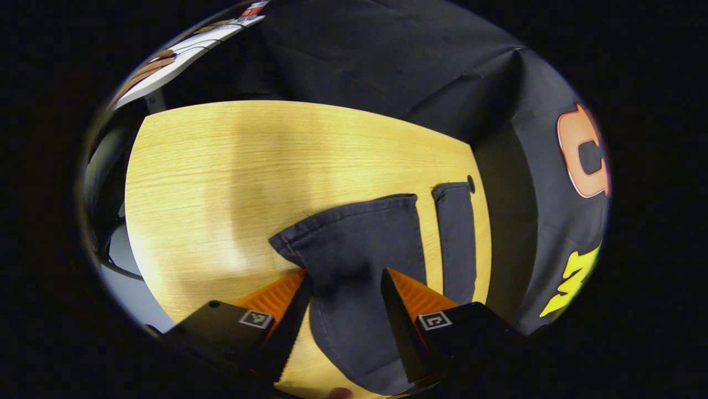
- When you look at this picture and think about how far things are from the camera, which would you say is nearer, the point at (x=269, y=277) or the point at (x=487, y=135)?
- The point at (x=269, y=277) sits closer.
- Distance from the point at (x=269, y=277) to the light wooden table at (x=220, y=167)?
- 11.3 cm or so.
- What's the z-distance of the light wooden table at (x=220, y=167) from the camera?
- It's about 11.7 cm away.
